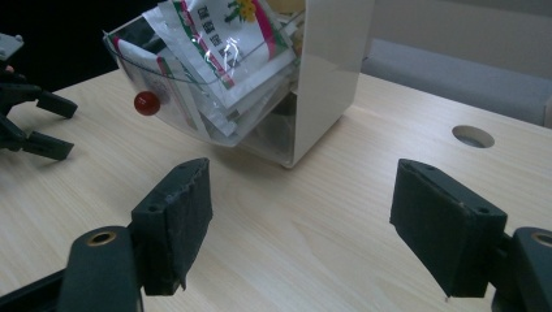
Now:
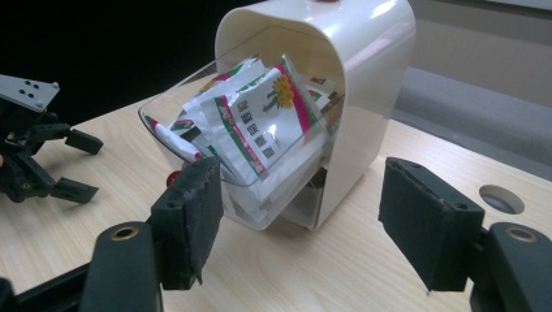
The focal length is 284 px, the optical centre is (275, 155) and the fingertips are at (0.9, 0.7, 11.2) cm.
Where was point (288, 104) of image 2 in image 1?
[251, 18]
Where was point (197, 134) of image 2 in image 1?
[161, 48]
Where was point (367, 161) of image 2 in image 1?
[342, 105]
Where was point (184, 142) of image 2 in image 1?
[147, 53]
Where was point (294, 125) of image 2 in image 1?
[258, 39]
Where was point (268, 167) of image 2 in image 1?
[234, 76]
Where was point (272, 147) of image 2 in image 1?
[237, 59]
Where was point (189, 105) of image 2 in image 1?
[149, 14]
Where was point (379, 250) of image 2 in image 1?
[365, 188]
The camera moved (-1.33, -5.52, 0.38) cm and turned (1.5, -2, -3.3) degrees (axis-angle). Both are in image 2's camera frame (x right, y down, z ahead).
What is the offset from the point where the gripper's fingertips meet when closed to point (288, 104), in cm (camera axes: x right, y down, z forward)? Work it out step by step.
Same point in image 1: (251, 18)
Lens distortion: small
With the camera's turn undone = (251, 18) rotated by (-1.5, 2, 3.3) degrees = (269, 26)
Disparity in y = 26 - 104 = -78 px
Pixels from centre = 26 - 155 = -129 px
Depth = (focal length · move down - pixels from centre · move ahead) / disparity = (284 · (-5.52) - (-129) · 0.38) / (-78) = (-1567.68 - (-49.02)) / (-78) = -1518.66 / (-78) = 19.5 cm
Right of the camera = (x - centre x) · depth / focal length = (288 - 275) · 19.5 / 284 = 0.9 cm
Down from the camera = (y - centre y) · depth / focal length = (104 - 155) · 19.5 / 284 = -3.5 cm
From the fingertips = (right, down, depth) - fingertips = (0.9, -3.5, 19.5) - (0.9, 0.7, 11.2) = (0.0, -4.2, 8.3) cm
Between the fingers? no
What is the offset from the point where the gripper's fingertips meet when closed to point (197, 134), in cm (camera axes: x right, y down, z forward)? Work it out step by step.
Same point in image 1: (161, 48)
Lens distortion: small
With the camera's turn undone = (161, 48) rotated by (-1.5, 2, 3.3) degrees = (179, 52)
Disparity in y = 52 - 134 = -82 px
Pixels from centre = 52 - 155 = -103 px
Depth = (focal length · move down - pixels from centre · move ahead) / disparity = (284 · (-5.52) - (-103) · 0.38) / (-82) = (-1567.68 - (-39.14)) / (-82) = -1528.54 / (-82) = 18.6 cm
Right of the camera = (x - centre x) · depth / focal length = (197 - 275) · 18.6 / 284 = -5.1 cm
Down from the camera = (y - centre y) · depth / focal length = (134 - 155) · 18.6 / 284 = -1.4 cm
From the fingertips = (right, down, depth) - fingertips = (-5.1, -1.4, 18.6) - (0.9, 0.7, 11.2) = (-6.0, -2.1, 7.4) cm
Between the fingers? no
